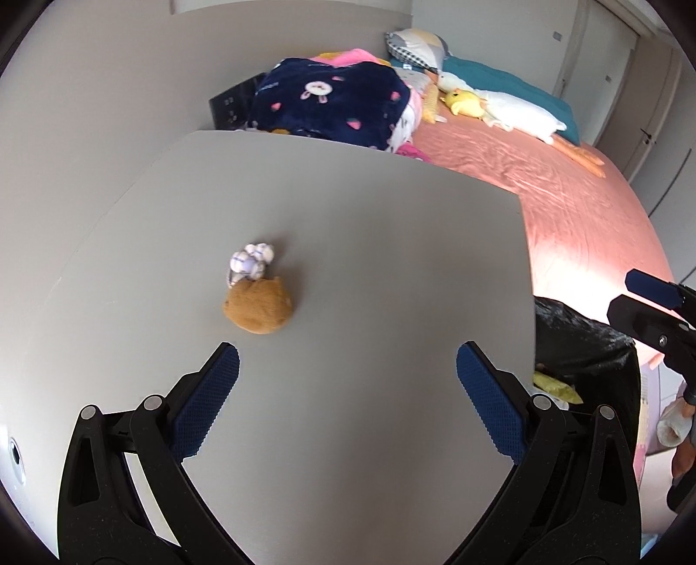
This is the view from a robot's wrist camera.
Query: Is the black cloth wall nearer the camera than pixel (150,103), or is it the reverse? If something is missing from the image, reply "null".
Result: null
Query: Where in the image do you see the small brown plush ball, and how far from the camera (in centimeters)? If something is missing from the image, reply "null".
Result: (258,311), 14.7 centimeters
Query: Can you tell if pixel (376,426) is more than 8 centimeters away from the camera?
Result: Yes.
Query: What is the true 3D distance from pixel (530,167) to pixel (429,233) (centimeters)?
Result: 97.7
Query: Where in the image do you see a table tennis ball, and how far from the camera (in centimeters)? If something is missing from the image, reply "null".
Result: null
